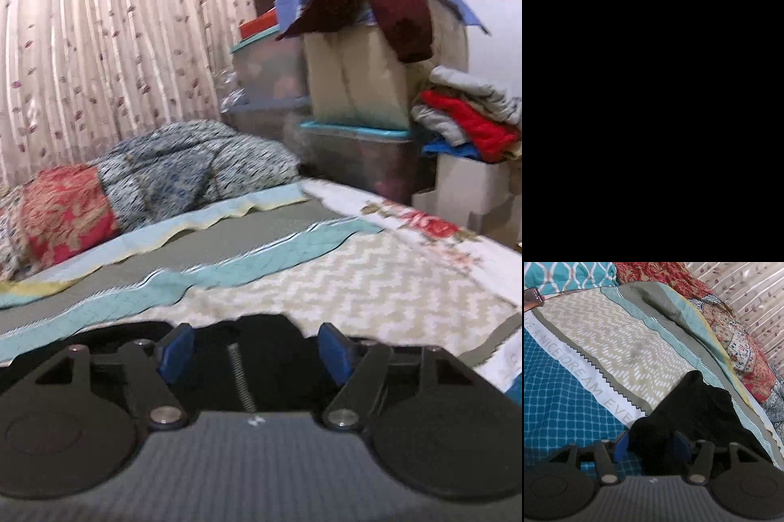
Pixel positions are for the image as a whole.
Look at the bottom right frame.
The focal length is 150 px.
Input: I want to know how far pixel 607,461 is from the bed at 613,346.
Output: 27.9 cm
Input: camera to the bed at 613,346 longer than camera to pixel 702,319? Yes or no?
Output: No
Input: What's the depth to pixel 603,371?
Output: 24.7 cm
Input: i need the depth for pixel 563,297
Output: 31.3 cm
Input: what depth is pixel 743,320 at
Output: 102.0 cm
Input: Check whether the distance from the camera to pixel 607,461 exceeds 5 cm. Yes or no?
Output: Yes
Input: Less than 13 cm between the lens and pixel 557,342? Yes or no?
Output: No
